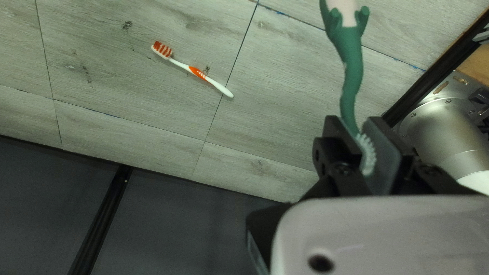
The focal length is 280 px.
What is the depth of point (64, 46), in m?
0.453
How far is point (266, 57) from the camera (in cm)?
44.4
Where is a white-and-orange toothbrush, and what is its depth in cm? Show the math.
Location: (160, 48)
Edge pixels: (153, 44), (233, 97)
Size in the image = sqrt((233 - 153)**2 + (97 - 44)**2) = 96 px
True size ~ 15.6 cm
Distance from the camera = focal length * true size / size in the image = 280 * 15.6 / 96 = 45.5 cm
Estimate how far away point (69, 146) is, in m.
0.638
